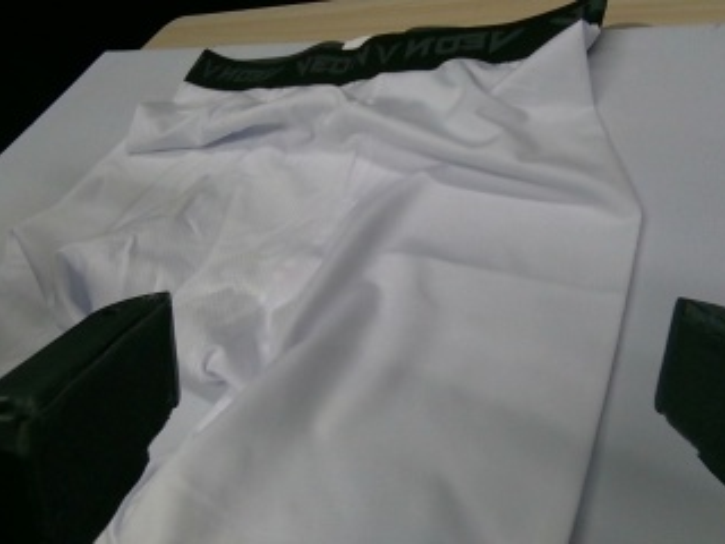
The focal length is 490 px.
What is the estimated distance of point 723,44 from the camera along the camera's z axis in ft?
0.759

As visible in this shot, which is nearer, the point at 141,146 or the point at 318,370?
the point at 318,370

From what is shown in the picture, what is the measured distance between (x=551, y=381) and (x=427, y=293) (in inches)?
2.52

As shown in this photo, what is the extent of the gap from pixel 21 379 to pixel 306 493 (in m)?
0.143

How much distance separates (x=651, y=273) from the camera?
181 millimetres

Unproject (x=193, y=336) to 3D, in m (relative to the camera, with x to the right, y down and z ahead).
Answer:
(-0.080, 0.031, 0.235)

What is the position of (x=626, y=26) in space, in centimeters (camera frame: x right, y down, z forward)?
(16.0, -14.9, 29.6)

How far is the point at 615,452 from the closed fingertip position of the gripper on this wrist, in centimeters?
9.5

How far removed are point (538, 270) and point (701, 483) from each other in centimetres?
9.0

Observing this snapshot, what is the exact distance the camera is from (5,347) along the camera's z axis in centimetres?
31.5

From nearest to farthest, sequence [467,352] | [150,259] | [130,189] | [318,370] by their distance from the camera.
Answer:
[467,352], [318,370], [150,259], [130,189]

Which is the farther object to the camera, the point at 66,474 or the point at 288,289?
the point at 288,289

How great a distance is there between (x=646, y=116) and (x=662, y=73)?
3.0 centimetres

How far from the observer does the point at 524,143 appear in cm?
24.2

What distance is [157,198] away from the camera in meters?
0.348

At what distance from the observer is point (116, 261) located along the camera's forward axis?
26.9 centimetres

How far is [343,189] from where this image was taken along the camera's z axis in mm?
277

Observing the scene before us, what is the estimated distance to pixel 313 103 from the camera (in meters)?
0.328

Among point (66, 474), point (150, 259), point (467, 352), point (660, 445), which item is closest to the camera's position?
point (66, 474)

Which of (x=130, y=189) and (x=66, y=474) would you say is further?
(x=130, y=189)

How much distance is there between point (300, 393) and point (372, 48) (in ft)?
0.761

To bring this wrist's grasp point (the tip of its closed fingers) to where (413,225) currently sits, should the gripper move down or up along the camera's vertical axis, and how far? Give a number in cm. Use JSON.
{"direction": "up", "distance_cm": 2.9}

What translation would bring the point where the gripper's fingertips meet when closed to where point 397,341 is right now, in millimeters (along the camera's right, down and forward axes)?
(5, 22, 94)

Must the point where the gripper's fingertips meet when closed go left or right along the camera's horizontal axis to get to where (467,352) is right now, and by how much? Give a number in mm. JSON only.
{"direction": "right", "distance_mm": 31}

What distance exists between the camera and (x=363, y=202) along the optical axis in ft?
0.859

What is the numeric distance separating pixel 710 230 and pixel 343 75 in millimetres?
237

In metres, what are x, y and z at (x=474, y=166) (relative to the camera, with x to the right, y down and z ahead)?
(0.057, -0.053, 0.248)
